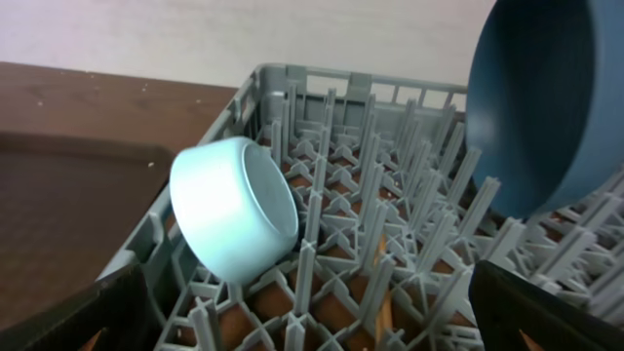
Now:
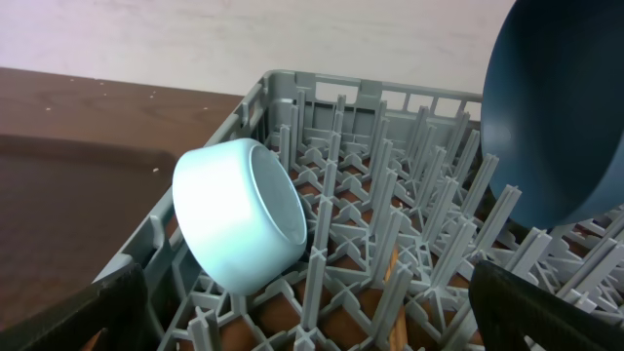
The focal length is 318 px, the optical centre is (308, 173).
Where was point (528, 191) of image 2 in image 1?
[508, 181]
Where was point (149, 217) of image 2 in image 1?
[149, 215]
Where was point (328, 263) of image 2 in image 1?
[318, 253]
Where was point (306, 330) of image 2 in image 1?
[298, 315]
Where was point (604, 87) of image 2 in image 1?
[577, 84]
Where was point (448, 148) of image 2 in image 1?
[434, 140]
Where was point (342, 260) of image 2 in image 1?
[333, 249]
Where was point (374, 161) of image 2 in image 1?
[364, 154]
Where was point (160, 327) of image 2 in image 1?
[162, 315]
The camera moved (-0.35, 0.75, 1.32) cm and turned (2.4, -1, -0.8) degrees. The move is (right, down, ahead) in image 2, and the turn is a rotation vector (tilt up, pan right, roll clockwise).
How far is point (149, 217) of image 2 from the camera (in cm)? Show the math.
Same point in image 1: (149, 215)
Lens distortion: small
Without the rotation = (149, 215) rotated by (-2.4, 1, 0.8) degrees = (154, 226)
Parallax in y = 226 − 217 = 9 px, too small to triangulate
Estimated depth ≈ 19.8 cm
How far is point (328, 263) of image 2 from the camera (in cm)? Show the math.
Same point in image 1: (318, 253)
Lens distortion: small
Without the rotation = (318, 253) rotated by (-2.4, 1, 0.8) degrees = (322, 268)
Parallax in x = 322 − 328 = -6 px, too small to triangulate
Estimated depth ≈ 28.9 cm
